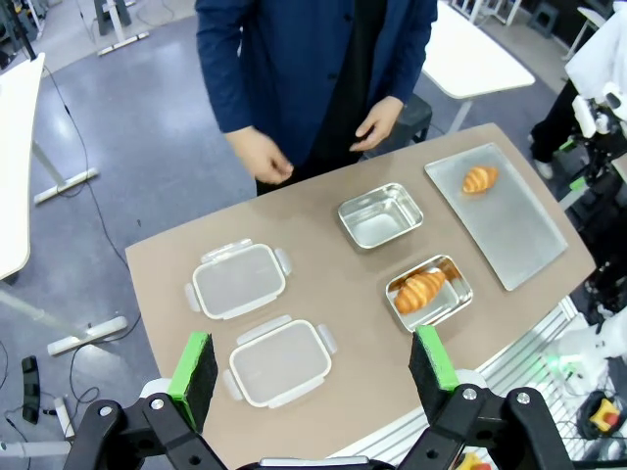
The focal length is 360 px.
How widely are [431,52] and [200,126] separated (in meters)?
1.474

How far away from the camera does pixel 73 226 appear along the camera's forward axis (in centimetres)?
173.4

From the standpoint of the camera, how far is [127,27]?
8.889ft

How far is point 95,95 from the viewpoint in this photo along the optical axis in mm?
2221

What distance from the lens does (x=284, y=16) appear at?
21.64 inches

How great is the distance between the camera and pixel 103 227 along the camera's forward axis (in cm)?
174.9

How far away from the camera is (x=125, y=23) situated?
2.729 meters

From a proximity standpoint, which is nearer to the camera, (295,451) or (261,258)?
(295,451)

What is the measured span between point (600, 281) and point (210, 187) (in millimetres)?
2443

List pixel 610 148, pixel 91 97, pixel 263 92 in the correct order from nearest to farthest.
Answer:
pixel 610 148 → pixel 263 92 → pixel 91 97

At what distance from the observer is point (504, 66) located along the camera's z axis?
127.9 cm

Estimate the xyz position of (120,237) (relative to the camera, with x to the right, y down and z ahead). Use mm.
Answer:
(-1039, -16, 1734)

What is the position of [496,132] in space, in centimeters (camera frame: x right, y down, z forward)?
(61.7, -36.3, 105.4)

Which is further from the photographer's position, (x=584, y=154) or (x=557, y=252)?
(x=584, y=154)

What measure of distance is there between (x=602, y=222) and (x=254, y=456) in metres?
2.483

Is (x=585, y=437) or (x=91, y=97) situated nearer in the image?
(x=585, y=437)

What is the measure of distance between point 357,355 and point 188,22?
3.317 m

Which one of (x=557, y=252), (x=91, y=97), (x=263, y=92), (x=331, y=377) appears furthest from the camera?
(x=91, y=97)

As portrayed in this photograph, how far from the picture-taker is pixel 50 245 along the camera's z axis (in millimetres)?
1671

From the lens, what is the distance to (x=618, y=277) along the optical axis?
156.3 centimetres

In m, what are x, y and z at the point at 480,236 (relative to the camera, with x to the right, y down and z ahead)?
(0.437, -0.010, 0.861)

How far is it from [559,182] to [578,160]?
48.2cm

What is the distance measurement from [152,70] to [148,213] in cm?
135.2
